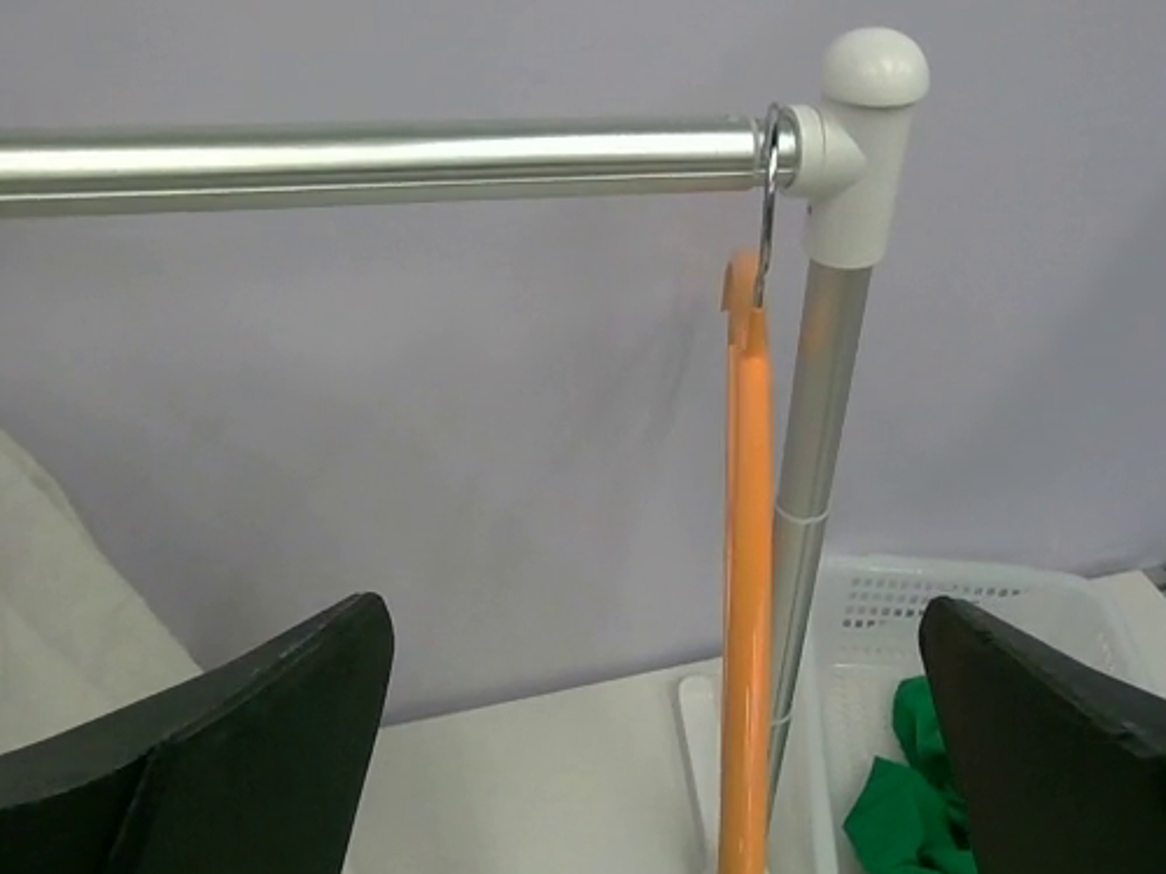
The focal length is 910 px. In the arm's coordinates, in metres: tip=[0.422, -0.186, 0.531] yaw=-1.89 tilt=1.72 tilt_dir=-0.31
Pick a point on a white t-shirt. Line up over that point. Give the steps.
White t-shirt: pixel (43, 639)
Where the gripper would land: below the picture
Error right in the picture ≈ -0.230 m
Error up in the picture ≈ 0.128 m
Picture right, in the arm's axes = (cos(yaw), sin(yaw)) = (cos(-1.89), sin(-1.89)) = (-0.314, -0.949)
Picture up, in the arm's axes = (-sin(yaw), cos(yaw)) = (0.949, -0.314)
Move = error right × picture right + error up × picture up = -0.230 × (-0.314, -0.949) + 0.128 × (0.949, -0.314) = (0.194, 0.178) m
New position = tip + move = (0.422, -0.186) + (0.194, 0.178) = (0.616, -0.008) m
Distance to move = √(0.194² + 0.178²) = 0.263 m
Lined up before the move (within 0.02 m)? 0.263 ≥ 0.02, so no
